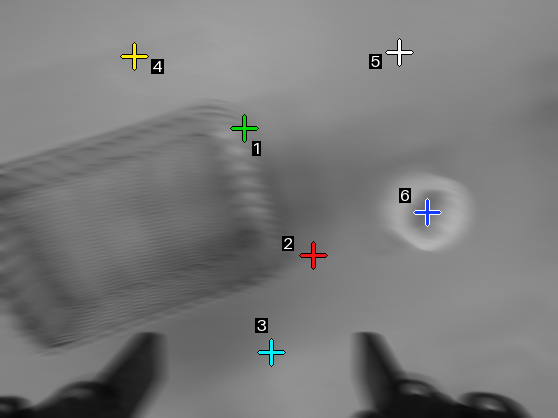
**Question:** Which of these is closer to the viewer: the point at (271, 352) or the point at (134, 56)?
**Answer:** The point at (134, 56) is the nearer one.

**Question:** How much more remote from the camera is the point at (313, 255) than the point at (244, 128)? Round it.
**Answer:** The point at (313, 255) is 7cm farther back.

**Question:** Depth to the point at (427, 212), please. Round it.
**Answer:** It's about 50cm away.

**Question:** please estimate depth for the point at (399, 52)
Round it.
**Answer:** Around 42cm.

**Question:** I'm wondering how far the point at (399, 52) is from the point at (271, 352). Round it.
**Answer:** I'd say 46cm.

